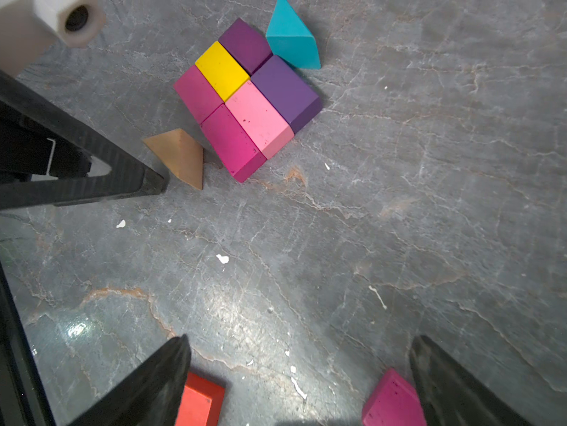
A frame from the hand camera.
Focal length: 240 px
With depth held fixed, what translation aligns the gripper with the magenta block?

Jog 4.8 cm to the right and 4.9 cm down.

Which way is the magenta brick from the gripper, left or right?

From what I can see, left.

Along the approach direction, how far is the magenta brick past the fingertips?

The magenta brick: 13.3 cm.

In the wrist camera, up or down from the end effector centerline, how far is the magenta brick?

4.9 cm up in the tool frame.

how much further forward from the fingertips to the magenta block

Close to 0.7 cm.

